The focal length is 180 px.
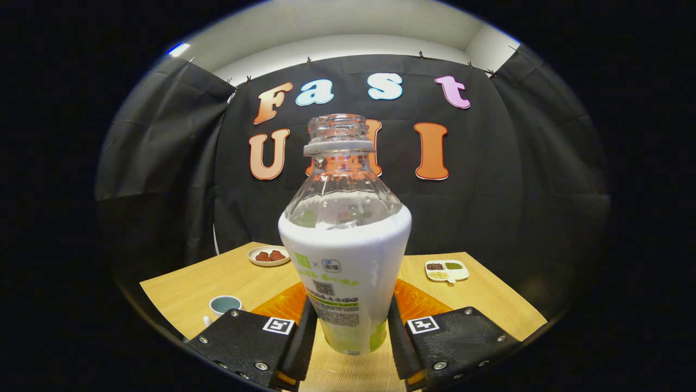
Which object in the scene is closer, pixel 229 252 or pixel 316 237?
pixel 316 237

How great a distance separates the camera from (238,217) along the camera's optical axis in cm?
96.2

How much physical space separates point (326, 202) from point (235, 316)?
91mm

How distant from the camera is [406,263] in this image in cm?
63.8

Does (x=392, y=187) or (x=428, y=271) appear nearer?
(x=428, y=271)

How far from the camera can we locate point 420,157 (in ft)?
2.372

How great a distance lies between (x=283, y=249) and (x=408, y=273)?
53.5cm

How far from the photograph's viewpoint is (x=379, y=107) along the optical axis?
0.746 meters

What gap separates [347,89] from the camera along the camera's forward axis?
776 millimetres

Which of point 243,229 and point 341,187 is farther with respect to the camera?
point 243,229

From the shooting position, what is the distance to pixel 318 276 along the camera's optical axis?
72mm

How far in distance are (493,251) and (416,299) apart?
913 mm

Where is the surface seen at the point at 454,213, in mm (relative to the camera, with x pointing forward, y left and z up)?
(711, -461, -52)

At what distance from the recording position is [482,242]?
26.97 inches

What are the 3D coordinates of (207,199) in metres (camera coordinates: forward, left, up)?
(0.895, 0.967, 0.027)

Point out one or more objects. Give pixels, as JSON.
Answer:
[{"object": "pale cup", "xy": [225, 305]}, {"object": "uncapped clear bottle", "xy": [345, 239]}]

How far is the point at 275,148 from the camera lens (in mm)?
850

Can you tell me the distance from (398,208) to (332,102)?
3.088 ft
